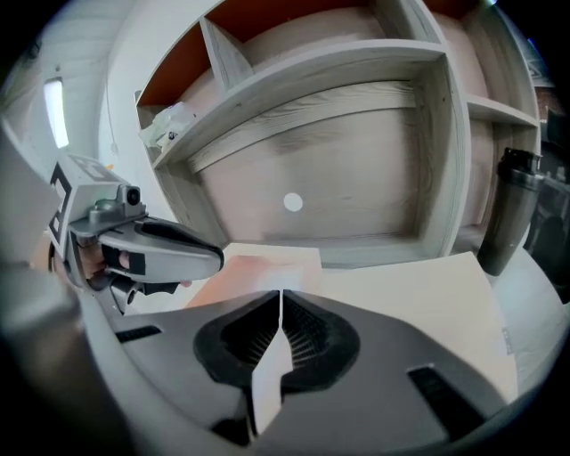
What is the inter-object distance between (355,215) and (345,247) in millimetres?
82

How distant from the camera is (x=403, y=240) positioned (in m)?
0.253

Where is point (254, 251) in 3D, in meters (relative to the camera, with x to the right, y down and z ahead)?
(-0.065, 0.059, 0.285)

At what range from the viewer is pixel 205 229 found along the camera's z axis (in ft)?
1.399

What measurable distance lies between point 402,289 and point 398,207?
0.191 metres

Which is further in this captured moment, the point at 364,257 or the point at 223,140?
the point at 223,140

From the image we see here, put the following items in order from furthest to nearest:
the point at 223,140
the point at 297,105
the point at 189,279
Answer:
1. the point at 223,140
2. the point at 297,105
3. the point at 189,279

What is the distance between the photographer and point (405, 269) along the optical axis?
174mm

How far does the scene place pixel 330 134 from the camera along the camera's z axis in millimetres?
234

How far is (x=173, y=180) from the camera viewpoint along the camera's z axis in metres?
0.325

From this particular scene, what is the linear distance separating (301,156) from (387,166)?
0.609ft

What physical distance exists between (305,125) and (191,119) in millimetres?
246

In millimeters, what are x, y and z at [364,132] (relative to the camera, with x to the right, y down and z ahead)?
(157, -180, 209)

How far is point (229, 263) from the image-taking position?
0.278 meters

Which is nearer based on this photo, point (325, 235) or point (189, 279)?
point (189, 279)

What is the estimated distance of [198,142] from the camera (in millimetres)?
260

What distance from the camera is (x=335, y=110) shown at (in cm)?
19.9
